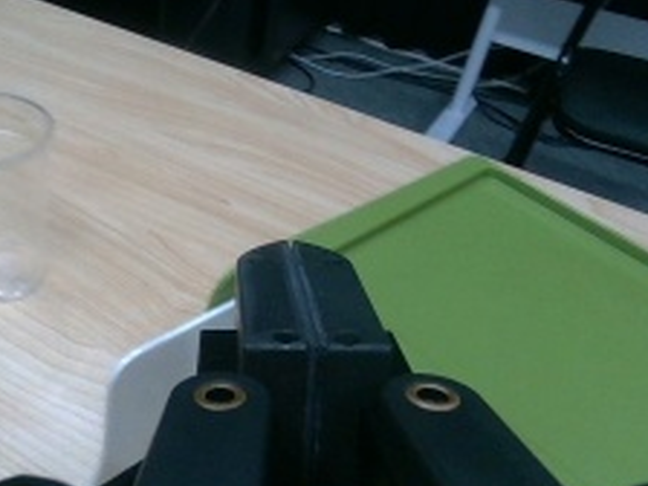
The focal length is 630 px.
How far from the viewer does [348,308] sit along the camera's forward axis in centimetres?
9.3

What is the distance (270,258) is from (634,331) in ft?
0.461

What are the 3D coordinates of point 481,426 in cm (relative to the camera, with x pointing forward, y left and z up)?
(6.9, -1.6, -2.0)

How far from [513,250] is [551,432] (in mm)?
78

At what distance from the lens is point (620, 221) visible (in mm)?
507

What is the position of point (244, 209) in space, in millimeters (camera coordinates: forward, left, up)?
(427, 55, 22)

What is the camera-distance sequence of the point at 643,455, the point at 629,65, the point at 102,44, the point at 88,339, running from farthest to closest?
the point at 629,65 → the point at 102,44 → the point at 88,339 → the point at 643,455

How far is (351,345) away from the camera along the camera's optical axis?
0.269ft

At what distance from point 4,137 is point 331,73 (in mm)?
1917

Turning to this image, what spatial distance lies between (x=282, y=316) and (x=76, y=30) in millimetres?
612

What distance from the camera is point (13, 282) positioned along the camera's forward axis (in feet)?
1.019

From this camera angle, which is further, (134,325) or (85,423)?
(134,325)

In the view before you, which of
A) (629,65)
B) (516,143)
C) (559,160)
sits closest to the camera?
(516,143)

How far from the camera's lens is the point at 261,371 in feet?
0.264

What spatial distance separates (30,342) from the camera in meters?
0.301

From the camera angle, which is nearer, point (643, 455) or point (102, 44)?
point (643, 455)

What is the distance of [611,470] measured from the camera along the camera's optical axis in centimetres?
16.3

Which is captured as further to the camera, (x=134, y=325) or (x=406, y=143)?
(x=406, y=143)

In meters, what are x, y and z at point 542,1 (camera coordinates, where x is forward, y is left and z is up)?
(1.840, -0.580, 0.653)

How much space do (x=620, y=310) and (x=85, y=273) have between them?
0.265 meters

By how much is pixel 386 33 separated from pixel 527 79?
0.508 m

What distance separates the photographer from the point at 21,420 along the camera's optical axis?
10.47 inches

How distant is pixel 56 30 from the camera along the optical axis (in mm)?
597
